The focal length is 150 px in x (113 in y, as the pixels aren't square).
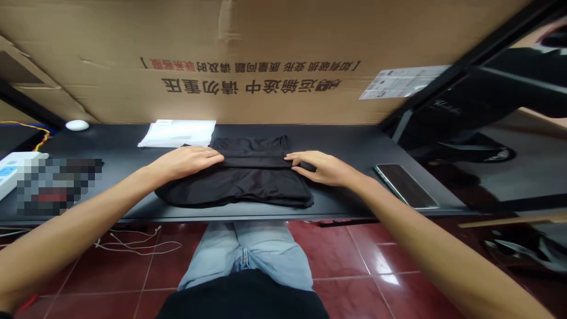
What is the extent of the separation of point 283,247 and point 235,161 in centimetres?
29.9

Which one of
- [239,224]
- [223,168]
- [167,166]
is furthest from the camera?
[239,224]

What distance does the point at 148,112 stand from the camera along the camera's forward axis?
380 millimetres

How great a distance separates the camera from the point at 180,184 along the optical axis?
27.7 centimetres

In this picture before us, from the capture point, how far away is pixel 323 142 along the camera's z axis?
659 mm

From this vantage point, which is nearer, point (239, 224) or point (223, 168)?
point (223, 168)

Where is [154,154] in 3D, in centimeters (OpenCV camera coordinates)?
(-34.6, -1.8, 32.1)

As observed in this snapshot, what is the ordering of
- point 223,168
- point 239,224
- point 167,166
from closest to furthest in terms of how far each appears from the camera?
1. point 167,166
2. point 223,168
3. point 239,224

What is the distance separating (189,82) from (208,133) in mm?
174

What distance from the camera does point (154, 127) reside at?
368mm

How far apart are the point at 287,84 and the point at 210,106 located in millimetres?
248

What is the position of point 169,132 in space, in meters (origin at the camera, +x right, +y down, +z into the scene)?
(-0.336, -0.109, 0.365)

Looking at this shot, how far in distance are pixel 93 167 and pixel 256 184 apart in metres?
0.44

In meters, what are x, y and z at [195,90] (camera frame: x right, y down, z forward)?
(-0.222, -0.236, 0.326)

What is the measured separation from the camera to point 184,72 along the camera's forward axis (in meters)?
0.28

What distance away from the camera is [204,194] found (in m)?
0.28

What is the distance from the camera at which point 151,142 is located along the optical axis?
1.092 feet

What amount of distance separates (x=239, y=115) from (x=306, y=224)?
41.02 inches

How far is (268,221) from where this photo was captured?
1.293ft

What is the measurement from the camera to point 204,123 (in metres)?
0.42

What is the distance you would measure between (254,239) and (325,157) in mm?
314
